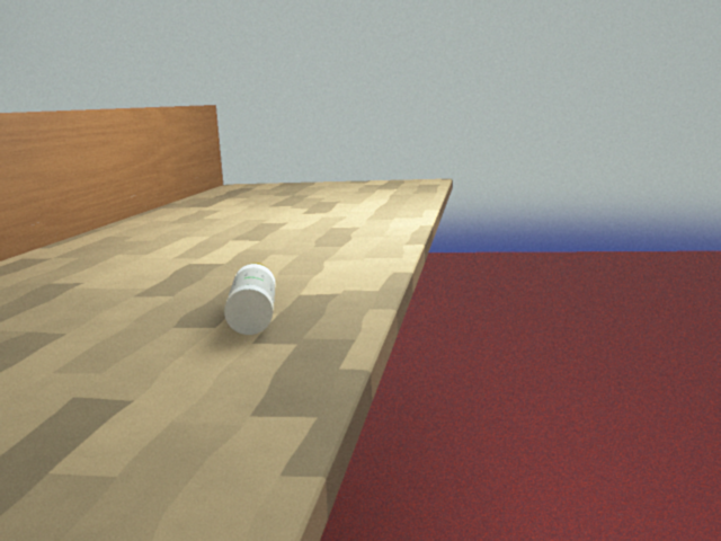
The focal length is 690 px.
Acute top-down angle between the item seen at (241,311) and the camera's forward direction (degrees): 5 deg
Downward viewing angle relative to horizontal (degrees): 14 deg
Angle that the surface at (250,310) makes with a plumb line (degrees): 0 deg
